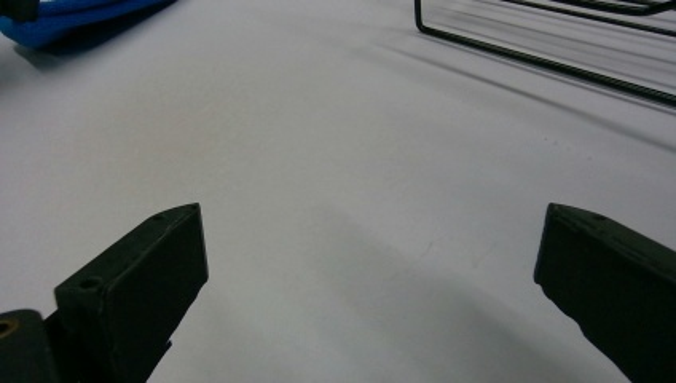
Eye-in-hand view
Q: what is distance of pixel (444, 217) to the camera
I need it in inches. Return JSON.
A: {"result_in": 6}
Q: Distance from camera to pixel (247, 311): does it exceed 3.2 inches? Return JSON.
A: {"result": true}
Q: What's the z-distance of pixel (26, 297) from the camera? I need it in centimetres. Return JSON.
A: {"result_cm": 17}
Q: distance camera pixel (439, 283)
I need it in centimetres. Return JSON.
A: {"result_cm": 14}
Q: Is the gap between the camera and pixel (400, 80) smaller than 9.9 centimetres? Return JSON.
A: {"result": false}
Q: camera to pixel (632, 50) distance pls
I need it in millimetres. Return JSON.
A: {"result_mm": 188}
